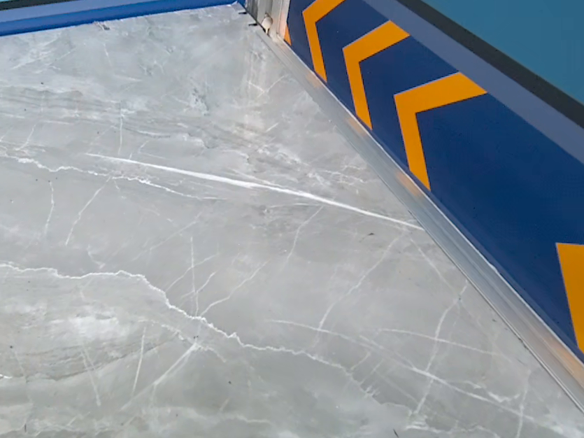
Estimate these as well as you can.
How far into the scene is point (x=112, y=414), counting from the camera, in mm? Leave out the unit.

208

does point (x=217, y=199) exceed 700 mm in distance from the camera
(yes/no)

No.

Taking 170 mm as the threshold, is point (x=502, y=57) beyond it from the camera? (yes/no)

Yes.

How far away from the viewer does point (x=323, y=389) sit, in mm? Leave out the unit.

237

